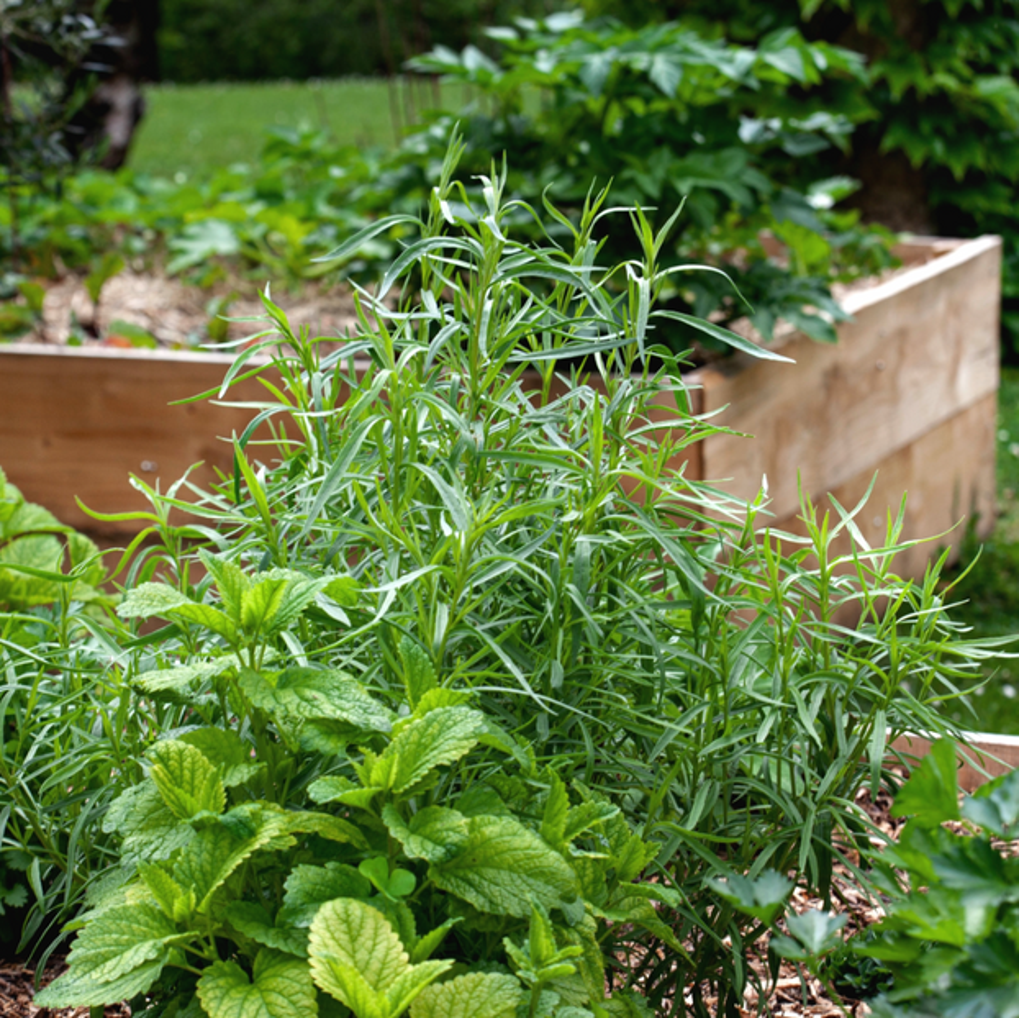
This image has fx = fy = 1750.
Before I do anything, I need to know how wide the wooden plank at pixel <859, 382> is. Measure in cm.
22.2 cm

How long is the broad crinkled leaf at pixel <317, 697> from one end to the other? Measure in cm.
10.0 cm

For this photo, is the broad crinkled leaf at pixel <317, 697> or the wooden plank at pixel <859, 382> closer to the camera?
the broad crinkled leaf

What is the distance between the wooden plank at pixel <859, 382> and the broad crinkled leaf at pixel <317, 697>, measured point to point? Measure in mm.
1497 mm

